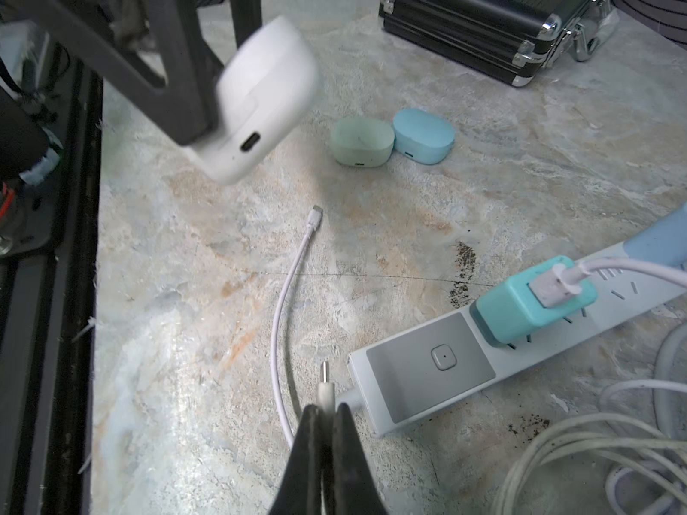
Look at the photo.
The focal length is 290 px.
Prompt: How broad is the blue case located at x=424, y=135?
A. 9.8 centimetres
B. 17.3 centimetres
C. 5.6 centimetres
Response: C

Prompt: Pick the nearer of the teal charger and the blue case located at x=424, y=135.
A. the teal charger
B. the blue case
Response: A

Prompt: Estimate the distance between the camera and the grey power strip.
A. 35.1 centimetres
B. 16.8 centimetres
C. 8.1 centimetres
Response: B

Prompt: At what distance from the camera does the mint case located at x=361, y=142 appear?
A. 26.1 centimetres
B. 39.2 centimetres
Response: A

